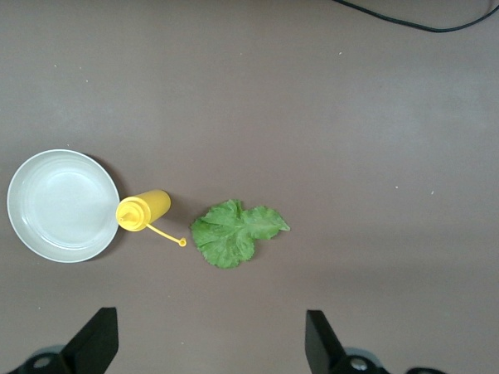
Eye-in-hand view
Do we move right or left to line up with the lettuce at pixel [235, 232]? In the photo, the lettuce at pixel [235, 232] is found to the right of the gripper.
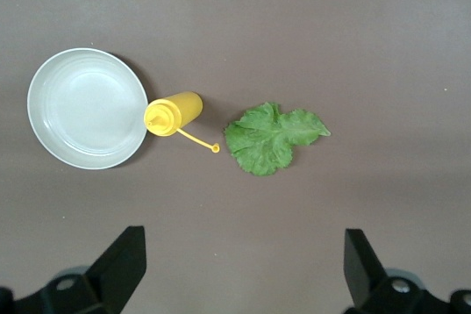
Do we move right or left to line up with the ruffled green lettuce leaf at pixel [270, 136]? In the photo, the ruffled green lettuce leaf at pixel [270, 136] is found to the right of the gripper.
